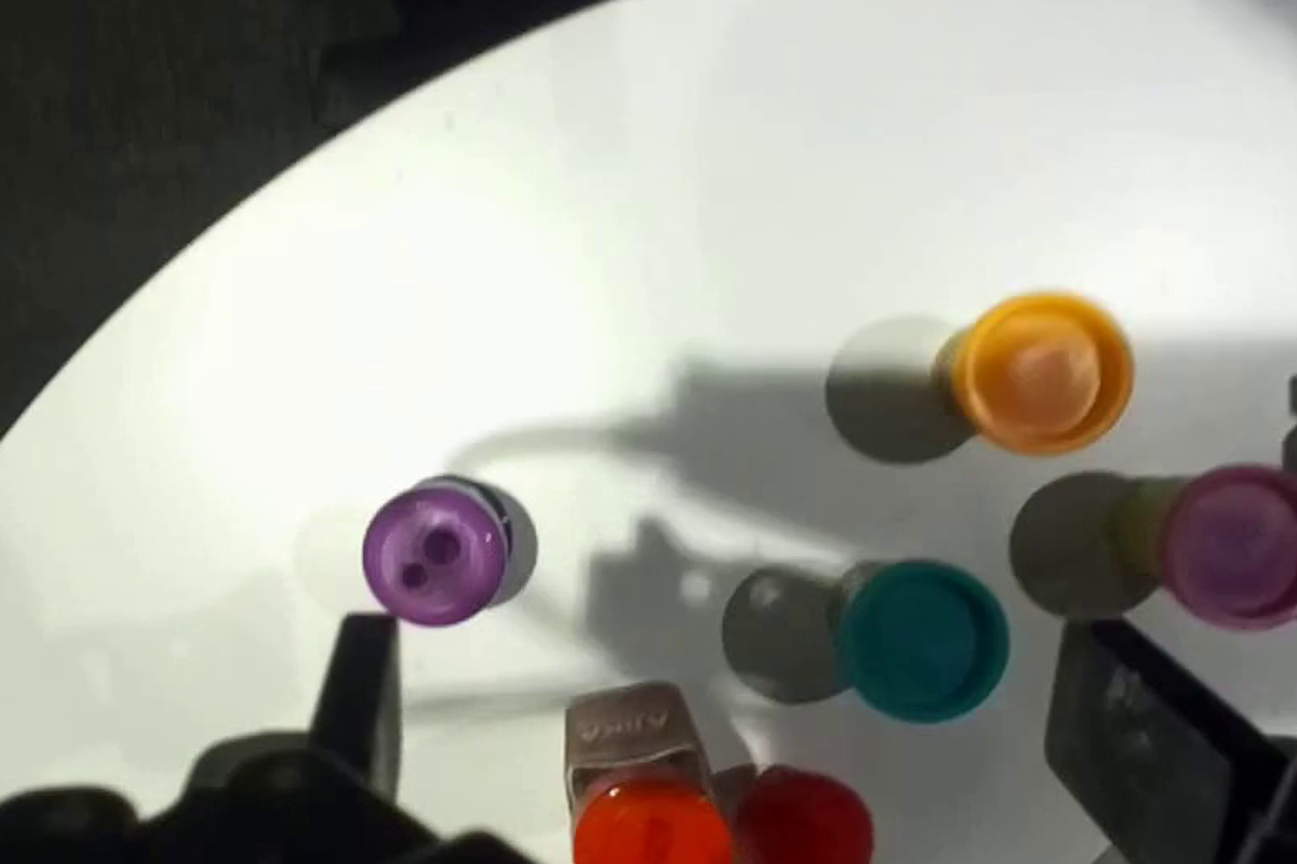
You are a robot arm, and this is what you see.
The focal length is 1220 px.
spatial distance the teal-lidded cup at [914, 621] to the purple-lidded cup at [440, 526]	6 inches.
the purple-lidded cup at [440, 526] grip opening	2 inches.
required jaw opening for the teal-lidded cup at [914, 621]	2 inches.
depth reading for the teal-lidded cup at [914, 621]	15 inches.
